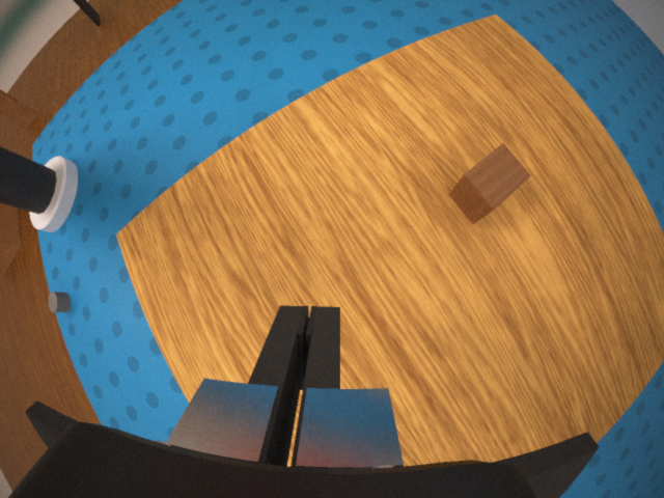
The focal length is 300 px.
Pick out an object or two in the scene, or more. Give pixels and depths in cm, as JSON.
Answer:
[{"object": "cap", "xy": [59, 302], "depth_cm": 21.1}, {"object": "block", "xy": [489, 184], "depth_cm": 15.9}]

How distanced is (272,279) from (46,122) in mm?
2809

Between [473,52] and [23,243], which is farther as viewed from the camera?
[23,243]

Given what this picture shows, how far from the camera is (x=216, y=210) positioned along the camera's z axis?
0.217m

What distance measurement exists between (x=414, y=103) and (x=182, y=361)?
0.895 ft

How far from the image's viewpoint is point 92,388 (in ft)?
0.687

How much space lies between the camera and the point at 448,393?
7.00 inches

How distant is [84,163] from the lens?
9.88 inches

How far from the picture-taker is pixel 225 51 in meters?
0.247

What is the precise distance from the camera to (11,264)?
4.310 feet

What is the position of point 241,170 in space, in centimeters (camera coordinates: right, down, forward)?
(-7.0, -6.1, 22.0)

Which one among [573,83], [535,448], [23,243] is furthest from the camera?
[23,243]

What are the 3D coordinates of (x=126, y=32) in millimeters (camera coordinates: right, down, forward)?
(-1596, -1676, 1500)

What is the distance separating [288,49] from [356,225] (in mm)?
185

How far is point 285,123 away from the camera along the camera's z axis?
0.222 m

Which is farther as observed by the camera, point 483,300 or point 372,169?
point 372,169

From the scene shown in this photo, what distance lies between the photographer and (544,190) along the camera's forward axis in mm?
190

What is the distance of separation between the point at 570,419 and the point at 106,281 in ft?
1.378
